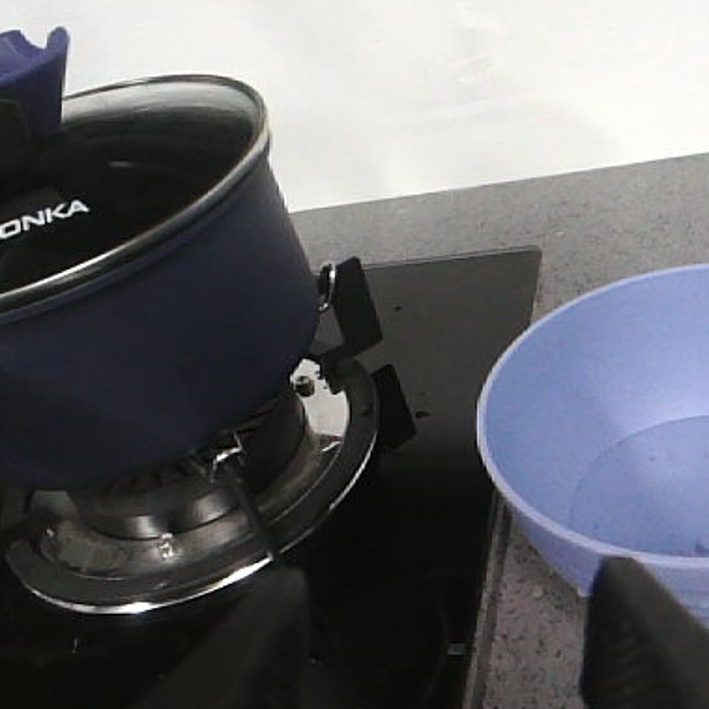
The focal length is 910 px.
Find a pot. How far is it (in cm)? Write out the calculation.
Position in the image: (100, 300)
Edges: (19, 154), (112, 479)
Size in pixels = sqrt((112 - 19)^2 + (479 - 154)^2) = 338 px
Real size: about 11.9 cm
Distance from the camera = focal length * real size / size in pixels = 910 * 11.9 / 338 = 32.0 cm
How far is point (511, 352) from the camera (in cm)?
33.2
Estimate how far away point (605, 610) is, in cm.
10.3
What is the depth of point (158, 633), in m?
0.354
